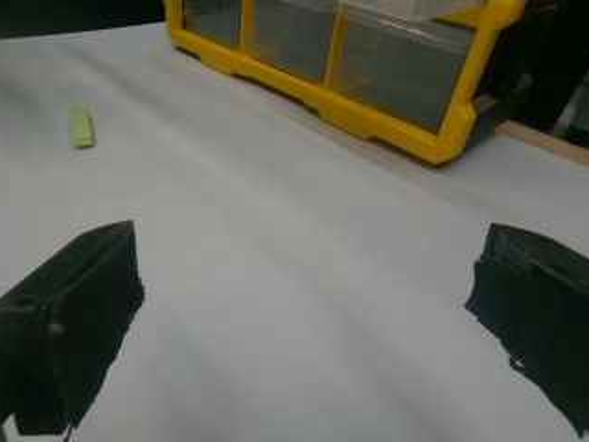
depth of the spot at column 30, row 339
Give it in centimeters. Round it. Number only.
6
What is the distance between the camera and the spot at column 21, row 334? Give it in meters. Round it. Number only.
0.06
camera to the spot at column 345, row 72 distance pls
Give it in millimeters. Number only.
363
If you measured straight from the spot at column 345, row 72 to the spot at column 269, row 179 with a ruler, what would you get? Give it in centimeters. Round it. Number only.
14
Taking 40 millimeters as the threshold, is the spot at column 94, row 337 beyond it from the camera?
Yes.
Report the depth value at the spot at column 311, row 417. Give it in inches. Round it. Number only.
7
